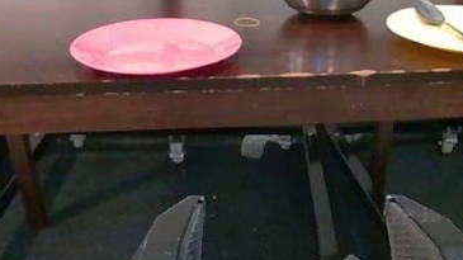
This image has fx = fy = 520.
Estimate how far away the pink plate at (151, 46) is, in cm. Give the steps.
Physical size ≈ 19.6 cm
Opposite edges: (71, 46), (240, 46)
Size in pixels = 240 - 71 = 169 px
Depth = focal length × physical size / size in pixels = 520 × 19.6 / 169 = 60.3 cm
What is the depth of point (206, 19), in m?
0.738
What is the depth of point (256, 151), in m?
1.574
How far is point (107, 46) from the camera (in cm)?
62.6
